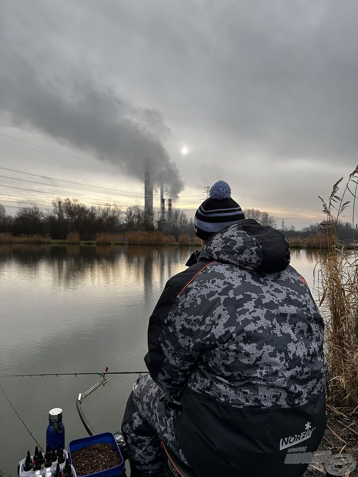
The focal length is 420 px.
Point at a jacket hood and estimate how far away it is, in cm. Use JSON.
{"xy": [248, 247], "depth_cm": 143.3}
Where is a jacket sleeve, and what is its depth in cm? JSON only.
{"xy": [171, 342], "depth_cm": 148.8}
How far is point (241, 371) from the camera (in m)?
1.362
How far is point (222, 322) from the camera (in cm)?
137.8
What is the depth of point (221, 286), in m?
1.420
